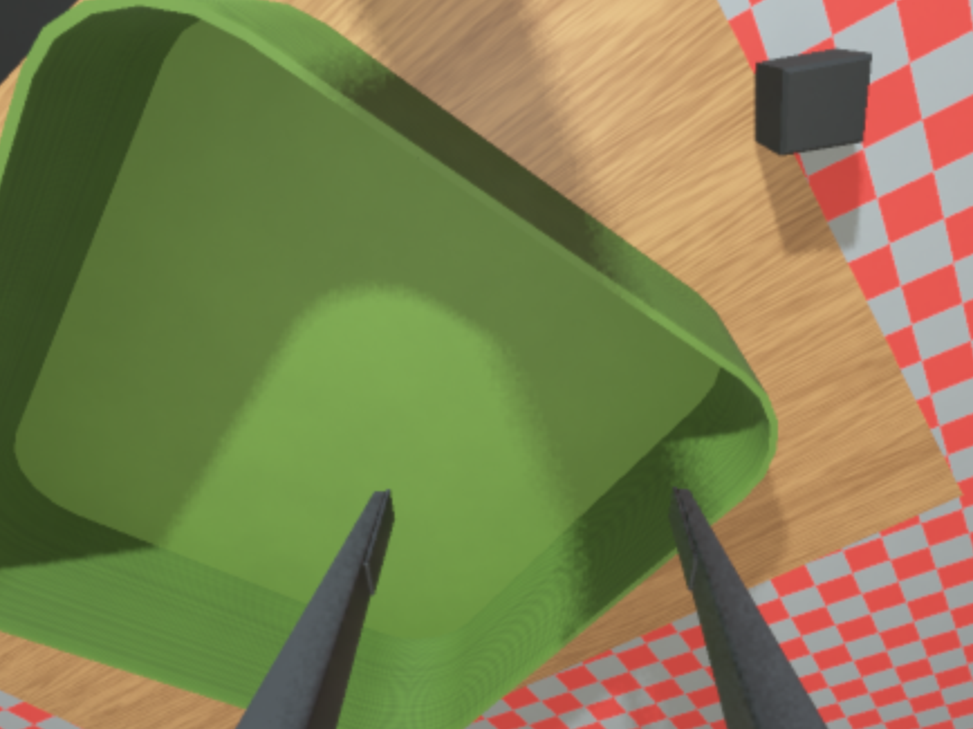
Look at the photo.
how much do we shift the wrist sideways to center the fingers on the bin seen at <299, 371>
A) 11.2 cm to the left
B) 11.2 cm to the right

A

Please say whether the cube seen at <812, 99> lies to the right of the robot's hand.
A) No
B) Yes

B

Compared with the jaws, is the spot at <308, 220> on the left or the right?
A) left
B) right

A

